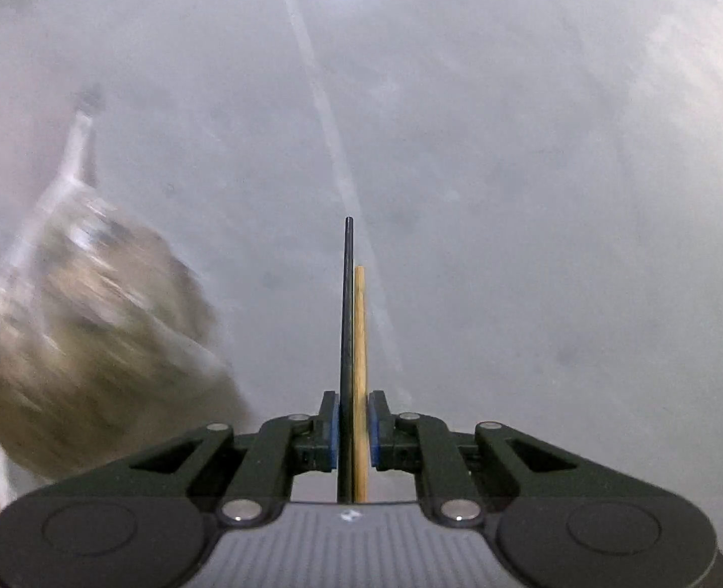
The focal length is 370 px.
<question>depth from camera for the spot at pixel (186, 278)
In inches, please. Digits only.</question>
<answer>12.3</answer>
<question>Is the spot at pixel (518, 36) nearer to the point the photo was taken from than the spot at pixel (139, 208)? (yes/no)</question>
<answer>Yes</answer>
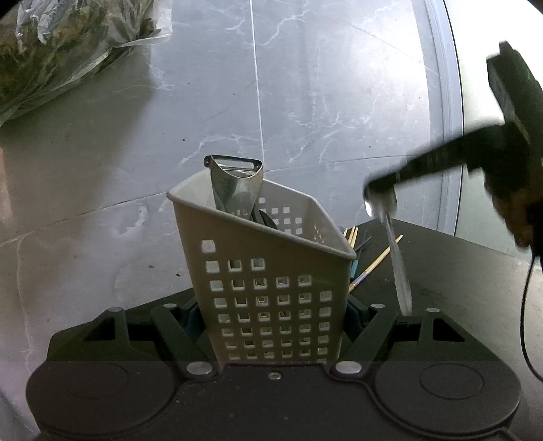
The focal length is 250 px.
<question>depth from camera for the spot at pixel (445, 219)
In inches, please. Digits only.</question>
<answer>32.1</answer>
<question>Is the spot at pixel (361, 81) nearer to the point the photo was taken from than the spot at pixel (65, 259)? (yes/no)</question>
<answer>No</answer>
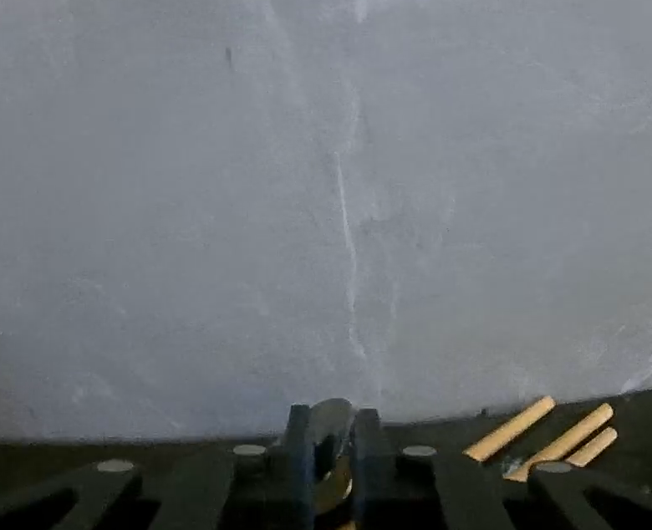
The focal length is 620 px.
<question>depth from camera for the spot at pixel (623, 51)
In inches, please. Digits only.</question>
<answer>4.2</answer>
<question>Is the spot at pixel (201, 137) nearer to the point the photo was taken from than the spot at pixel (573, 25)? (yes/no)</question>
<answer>No</answer>
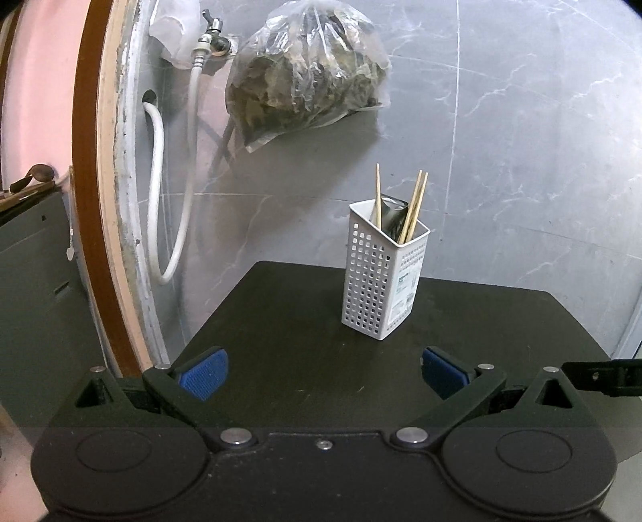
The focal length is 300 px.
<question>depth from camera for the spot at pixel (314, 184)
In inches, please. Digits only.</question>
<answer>22.4</answer>
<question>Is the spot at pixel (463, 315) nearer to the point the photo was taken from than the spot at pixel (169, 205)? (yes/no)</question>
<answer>Yes</answer>
